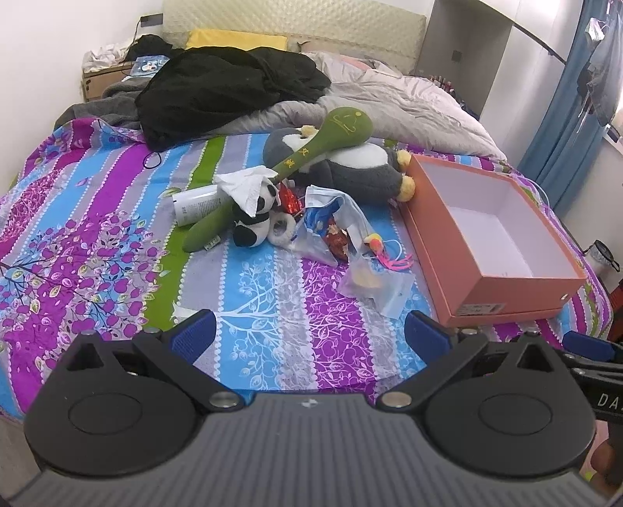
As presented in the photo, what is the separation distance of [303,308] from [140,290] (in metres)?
0.24

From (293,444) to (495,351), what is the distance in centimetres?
7.2

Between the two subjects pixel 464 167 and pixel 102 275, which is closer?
pixel 102 275

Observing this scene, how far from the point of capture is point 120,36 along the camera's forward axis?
125.5 cm

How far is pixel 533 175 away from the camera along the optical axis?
6.563ft

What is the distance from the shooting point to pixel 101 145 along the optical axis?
0.64 m

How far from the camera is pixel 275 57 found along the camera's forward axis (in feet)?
3.07

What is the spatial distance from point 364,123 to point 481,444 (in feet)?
1.98

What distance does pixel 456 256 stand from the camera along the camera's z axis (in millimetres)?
399

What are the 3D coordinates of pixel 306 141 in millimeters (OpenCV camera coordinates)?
(-9, -206, 561)

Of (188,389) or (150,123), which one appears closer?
(188,389)

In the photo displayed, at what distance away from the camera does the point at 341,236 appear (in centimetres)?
46.2

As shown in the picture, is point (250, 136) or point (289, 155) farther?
point (250, 136)

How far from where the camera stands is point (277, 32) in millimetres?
1565

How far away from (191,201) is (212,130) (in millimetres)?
325

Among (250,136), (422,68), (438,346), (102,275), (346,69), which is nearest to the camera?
(438,346)

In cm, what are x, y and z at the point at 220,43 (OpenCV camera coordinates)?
(-55.8, -124.4, 142.3)

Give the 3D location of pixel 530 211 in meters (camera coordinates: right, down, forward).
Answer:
(0.522, -0.079, 0.545)

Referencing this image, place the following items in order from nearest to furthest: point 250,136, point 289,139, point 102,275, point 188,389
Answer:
point 188,389
point 102,275
point 289,139
point 250,136

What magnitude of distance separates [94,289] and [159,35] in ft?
6.52

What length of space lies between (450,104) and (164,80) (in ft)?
4.18

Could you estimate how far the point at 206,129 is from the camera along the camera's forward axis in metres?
0.68

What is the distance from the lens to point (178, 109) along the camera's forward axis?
0.61 m
